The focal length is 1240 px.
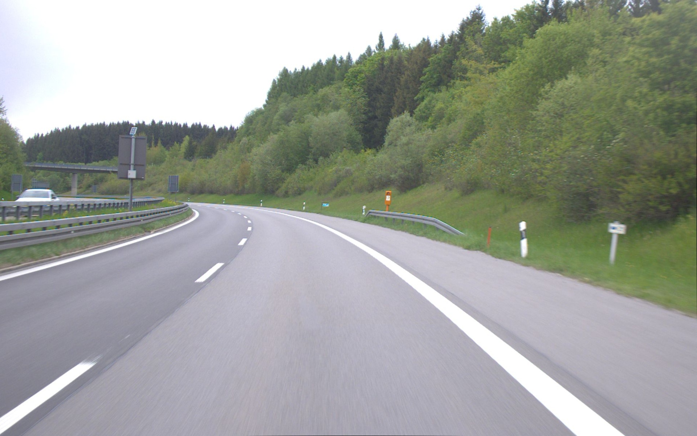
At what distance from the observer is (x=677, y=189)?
114ft

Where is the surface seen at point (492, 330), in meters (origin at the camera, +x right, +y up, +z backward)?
(1.68, -1.34, -14.32)

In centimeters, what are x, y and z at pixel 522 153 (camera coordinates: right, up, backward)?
(1040, 354, -7327)

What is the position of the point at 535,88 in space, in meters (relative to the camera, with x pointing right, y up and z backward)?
(10.87, 7.13, -71.33)

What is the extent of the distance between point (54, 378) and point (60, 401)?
1178 millimetres

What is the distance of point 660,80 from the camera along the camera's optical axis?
39.3 metres

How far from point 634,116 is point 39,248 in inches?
938

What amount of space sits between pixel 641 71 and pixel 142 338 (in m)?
36.1

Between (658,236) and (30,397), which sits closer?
(30,397)

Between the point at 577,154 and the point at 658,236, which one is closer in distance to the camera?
the point at 658,236

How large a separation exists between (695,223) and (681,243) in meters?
1.88

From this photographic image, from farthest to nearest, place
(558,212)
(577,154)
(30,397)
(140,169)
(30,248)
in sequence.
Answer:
1. (140,169)
2. (558,212)
3. (577,154)
4. (30,248)
5. (30,397)

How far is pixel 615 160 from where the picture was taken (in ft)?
129

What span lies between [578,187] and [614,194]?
705cm

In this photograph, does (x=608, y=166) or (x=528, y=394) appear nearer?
(x=528, y=394)

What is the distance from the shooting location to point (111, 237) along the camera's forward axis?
39456mm

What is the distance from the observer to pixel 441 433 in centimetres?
801

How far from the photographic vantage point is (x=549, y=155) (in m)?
60.9

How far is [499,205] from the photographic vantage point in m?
68.4

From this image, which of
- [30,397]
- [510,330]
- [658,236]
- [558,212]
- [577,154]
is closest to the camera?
[30,397]

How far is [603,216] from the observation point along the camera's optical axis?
45.5 meters

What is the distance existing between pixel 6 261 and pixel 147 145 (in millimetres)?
39840

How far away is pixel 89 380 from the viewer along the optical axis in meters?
10.4
